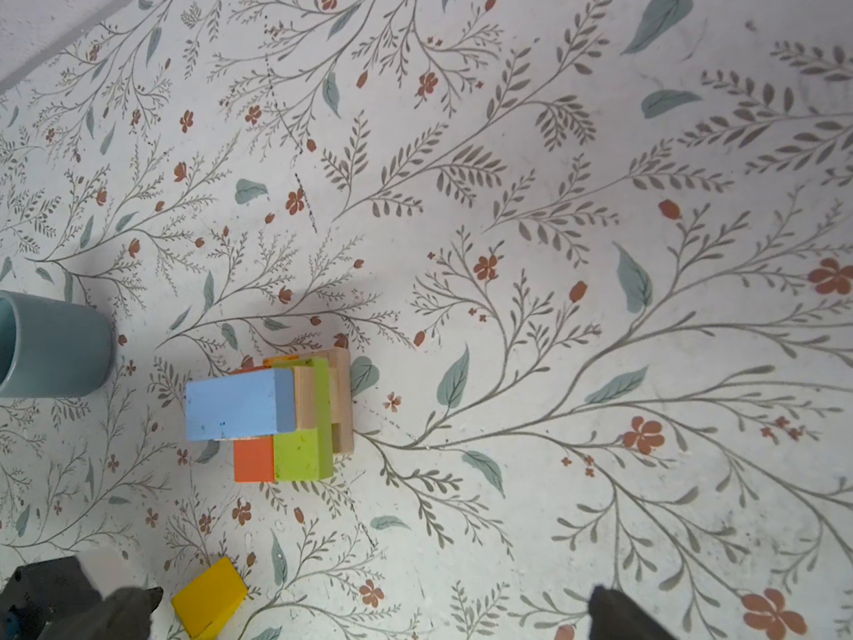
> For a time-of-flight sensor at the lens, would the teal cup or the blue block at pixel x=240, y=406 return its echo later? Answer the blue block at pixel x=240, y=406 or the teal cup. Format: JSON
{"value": "the teal cup"}
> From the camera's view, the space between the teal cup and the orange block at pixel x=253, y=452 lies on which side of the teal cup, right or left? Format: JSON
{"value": "right"}
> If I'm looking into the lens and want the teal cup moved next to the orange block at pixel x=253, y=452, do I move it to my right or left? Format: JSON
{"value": "left"}
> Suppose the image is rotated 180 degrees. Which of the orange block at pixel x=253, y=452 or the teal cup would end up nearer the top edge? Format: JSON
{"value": "the orange block"}
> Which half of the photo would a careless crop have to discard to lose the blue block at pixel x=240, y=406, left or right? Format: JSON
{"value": "left"}
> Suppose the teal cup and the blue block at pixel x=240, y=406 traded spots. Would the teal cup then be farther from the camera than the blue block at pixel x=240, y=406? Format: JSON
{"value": "no"}
